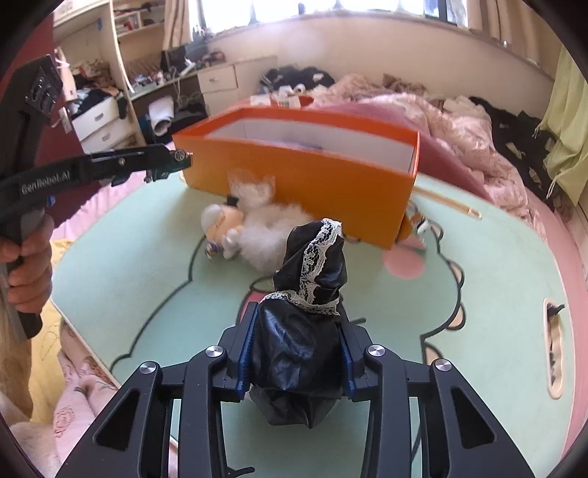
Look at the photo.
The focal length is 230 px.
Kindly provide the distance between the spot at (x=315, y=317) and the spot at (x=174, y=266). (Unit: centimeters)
Roughly 13.4 cm in a straight line.

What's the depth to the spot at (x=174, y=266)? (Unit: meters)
Roughly 0.169 m from the viewpoint.

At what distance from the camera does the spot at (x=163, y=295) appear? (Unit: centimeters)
About 15.0 cm from the camera.

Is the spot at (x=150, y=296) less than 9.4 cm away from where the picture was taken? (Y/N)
N.

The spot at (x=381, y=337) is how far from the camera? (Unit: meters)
It's roughly 0.126 m from the lens.

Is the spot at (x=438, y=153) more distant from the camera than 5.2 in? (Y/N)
Y.

